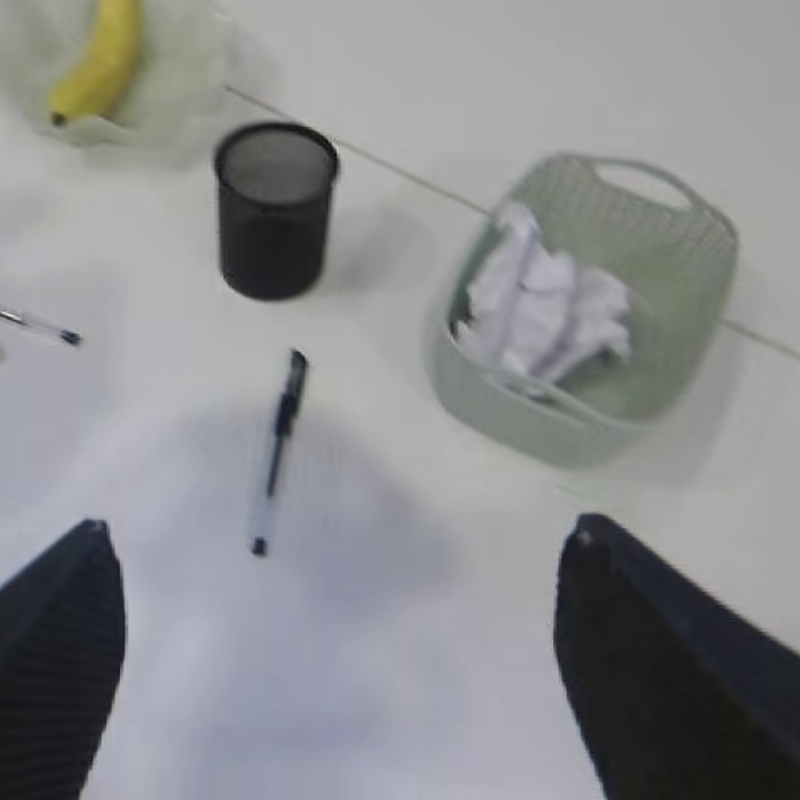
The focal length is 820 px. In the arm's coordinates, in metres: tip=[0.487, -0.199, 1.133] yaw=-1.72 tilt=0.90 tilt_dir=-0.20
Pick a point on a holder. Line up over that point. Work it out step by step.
Holder: at (275, 209)
Spot straight below the gripper: (286, 719)
Error right in the picture ≈ -0.011 m
Error up in the picture ≈ 0.290 m
Picture right, in the arm's axes = (cos(yaw), sin(yaw)) = (cos(-1.72), sin(-1.72)) = (-0.149, -0.989)
Picture up, in the arm's axes = (-sin(yaw), cos(yaw)) = (0.989, -0.149)
Move = error right × picture right + error up × picture up = -0.011 × (-0.149, -0.989) + 0.290 × (0.989, -0.149) = (0.288, -0.032) m
New position = tip + move = (0.487, -0.199) + (0.288, -0.032) = (0.775, -0.231) m
Distance to move = √(0.288² + (-0.032)²) = 0.290 m
Lined up before moving (within 0.02 m)? 0.290 ≥ 0.02, so no
